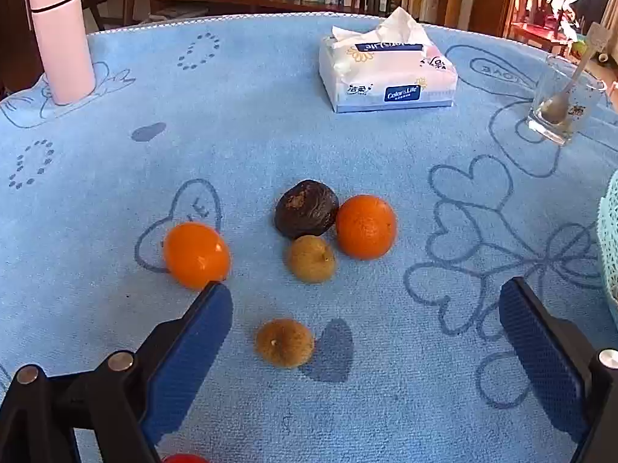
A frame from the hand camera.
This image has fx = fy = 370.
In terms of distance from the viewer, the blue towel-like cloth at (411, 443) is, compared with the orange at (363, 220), closer.
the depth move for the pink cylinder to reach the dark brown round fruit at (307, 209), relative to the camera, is closer
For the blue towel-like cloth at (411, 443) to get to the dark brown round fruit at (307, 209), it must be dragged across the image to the left.
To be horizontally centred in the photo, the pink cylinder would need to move right.
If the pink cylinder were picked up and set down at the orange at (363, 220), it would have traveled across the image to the right.
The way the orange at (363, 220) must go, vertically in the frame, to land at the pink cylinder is up.
